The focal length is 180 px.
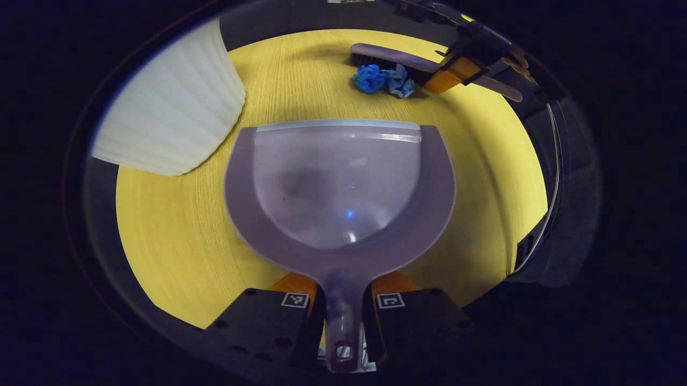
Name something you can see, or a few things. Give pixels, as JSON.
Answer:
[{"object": "ribbed white bin", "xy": [172, 106]}, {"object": "yellow wood-grain desktop", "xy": [177, 224]}, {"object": "pale lilac dustpan", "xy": [343, 182]}]

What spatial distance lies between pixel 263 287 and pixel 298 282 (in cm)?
7.5

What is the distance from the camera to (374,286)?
3.47 inches

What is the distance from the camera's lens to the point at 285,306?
0.202 ft

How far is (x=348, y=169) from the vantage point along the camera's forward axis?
0.138m

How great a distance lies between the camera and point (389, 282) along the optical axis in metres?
0.091

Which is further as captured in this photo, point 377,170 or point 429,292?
point 377,170

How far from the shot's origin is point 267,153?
0.445 ft

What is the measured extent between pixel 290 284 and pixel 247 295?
3.0 centimetres

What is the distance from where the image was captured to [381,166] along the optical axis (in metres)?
0.138

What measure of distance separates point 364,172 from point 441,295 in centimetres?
11.5

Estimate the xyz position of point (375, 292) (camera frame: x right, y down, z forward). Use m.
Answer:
(0.018, 0.062, 0.081)

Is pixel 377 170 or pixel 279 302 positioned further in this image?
pixel 377 170

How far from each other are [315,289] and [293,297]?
0.018 metres

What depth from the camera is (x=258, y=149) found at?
0.444 feet

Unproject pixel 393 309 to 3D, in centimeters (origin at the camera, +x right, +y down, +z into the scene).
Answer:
(2.3, 6.0, 6.1)

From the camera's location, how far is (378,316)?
0.057m
